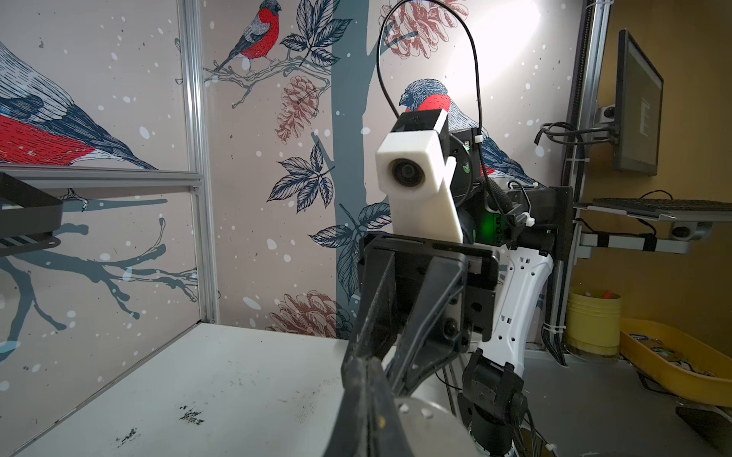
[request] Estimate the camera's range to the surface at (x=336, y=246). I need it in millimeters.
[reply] 747 millimeters
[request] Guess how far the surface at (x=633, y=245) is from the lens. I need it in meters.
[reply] 0.609 meters
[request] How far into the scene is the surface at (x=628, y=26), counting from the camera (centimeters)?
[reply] 59.7 centimeters
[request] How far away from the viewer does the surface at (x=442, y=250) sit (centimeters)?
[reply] 17.6 centimeters
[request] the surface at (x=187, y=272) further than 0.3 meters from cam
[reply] Yep
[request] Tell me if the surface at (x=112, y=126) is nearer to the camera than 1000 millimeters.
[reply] Yep
